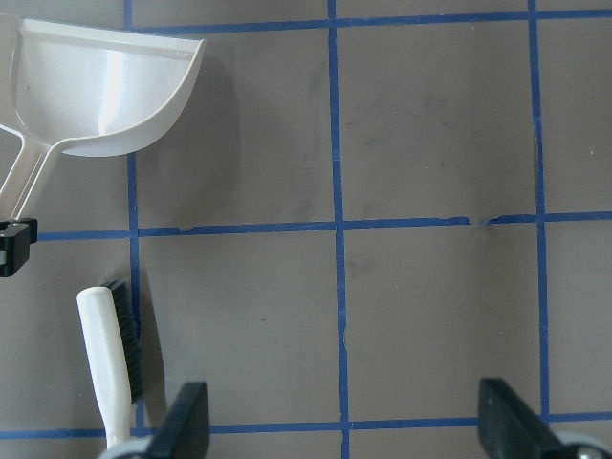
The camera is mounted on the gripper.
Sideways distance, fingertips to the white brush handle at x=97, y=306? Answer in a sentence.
It's 9.4 inches left.
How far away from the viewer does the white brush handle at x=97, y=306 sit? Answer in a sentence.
It's 18.6 inches away.
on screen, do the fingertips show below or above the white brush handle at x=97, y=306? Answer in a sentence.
In the frame, the fingertips are below the white brush handle at x=97, y=306.
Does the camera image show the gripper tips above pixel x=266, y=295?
No.
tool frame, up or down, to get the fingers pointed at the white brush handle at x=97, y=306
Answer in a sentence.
It's down in the gripper's frame.
